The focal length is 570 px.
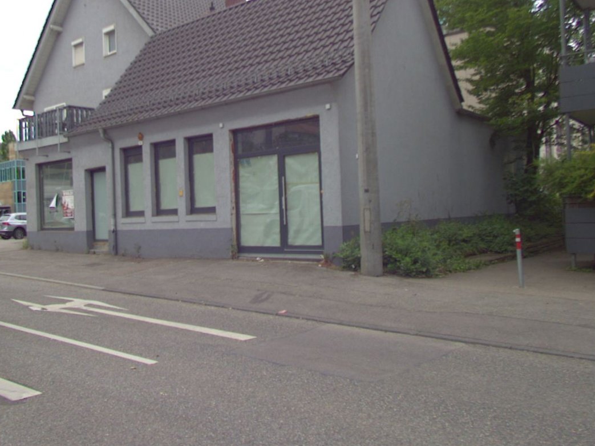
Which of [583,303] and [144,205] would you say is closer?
[583,303]

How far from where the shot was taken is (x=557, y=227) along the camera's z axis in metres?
23.1

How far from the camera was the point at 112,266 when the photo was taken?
1413 cm

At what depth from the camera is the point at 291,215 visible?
12293mm

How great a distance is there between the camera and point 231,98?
12.7 meters

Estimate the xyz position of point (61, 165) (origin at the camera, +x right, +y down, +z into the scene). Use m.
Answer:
(-7.30, -1.72, 16.74)

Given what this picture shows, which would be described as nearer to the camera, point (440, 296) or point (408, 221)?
point (440, 296)

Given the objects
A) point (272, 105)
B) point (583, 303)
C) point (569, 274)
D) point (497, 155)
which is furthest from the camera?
point (497, 155)

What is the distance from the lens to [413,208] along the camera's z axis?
14.3 metres

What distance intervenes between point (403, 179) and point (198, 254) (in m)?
5.08

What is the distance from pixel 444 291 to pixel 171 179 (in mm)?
7475

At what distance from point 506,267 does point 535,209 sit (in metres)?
4.68

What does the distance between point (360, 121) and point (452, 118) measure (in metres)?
6.75

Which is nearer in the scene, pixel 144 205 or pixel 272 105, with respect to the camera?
pixel 272 105

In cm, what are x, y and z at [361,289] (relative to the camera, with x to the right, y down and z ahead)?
(102, 107, 984)

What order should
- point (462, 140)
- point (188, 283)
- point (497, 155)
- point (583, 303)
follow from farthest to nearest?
point (497, 155)
point (462, 140)
point (188, 283)
point (583, 303)

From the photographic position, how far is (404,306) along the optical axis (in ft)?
27.5

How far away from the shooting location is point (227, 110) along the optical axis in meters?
12.6

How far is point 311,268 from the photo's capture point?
37.7 feet

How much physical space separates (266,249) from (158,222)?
3.25 meters

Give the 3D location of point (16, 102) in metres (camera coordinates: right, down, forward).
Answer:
(-12.90, -5.39, 24.35)

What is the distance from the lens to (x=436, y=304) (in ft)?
28.2

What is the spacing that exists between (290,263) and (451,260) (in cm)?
336
